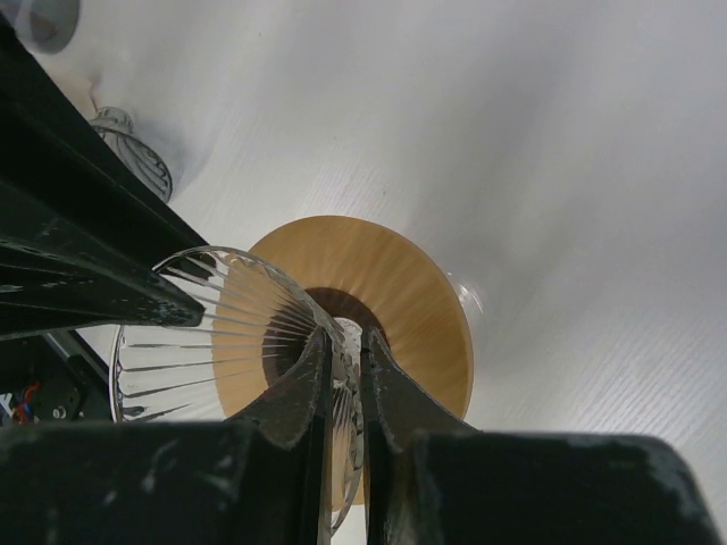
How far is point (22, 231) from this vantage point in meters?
0.10

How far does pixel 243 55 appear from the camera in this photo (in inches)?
14.81

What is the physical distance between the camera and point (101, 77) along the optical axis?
0.45 m

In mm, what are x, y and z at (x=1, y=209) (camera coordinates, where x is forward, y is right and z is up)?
(95, -78, 14)

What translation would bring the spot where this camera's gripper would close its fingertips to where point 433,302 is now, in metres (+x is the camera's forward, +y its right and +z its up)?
(0.016, 0.029, 0.010)

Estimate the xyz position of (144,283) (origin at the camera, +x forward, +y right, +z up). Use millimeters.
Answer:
(125, -62, -2)

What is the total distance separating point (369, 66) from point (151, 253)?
0.25 metres

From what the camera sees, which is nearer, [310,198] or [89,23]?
[310,198]

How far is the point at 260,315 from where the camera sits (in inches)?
6.74

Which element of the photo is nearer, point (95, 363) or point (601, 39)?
point (601, 39)

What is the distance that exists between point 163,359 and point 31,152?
0.09 metres

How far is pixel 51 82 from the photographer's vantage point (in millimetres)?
113

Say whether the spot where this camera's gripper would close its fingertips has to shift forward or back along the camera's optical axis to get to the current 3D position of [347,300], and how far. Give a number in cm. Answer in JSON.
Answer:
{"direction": "forward", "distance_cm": 3.0}

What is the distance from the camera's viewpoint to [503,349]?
0.29 m

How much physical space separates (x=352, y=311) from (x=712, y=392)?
0.22 meters

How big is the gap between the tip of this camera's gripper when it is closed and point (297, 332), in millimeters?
37

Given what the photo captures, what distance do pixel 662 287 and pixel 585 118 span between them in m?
0.11

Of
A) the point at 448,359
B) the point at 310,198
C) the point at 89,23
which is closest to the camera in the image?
the point at 448,359

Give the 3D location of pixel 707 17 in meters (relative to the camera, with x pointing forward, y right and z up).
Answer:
(0.244, 0.190, 0.143)

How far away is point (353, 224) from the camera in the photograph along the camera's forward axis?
0.18m

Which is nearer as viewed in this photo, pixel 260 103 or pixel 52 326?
pixel 52 326

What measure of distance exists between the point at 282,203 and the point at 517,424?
0.24 metres

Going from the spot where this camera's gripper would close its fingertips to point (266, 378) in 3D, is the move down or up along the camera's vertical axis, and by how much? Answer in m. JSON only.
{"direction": "down", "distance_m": 0.023}

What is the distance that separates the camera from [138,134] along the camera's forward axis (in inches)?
16.96

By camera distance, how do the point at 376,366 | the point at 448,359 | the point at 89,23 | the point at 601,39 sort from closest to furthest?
1. the point at 376,366
2. the point at 448,359
3. the point at 601,39
4. the point at 89,23

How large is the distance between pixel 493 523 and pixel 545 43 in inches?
12.44

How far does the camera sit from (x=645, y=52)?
256mm
